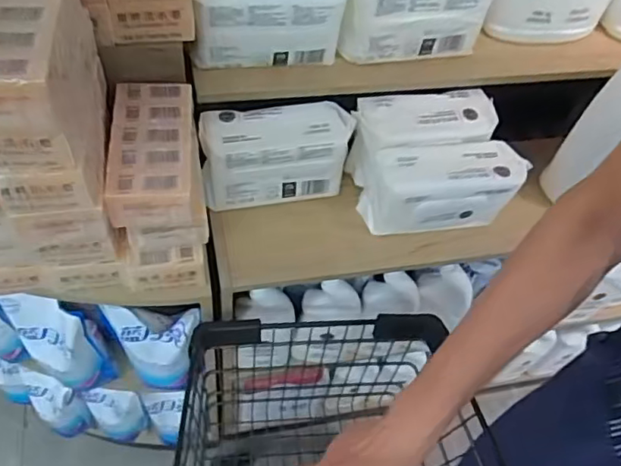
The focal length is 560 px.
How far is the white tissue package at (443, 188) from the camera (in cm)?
74.1
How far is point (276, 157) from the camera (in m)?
0.702
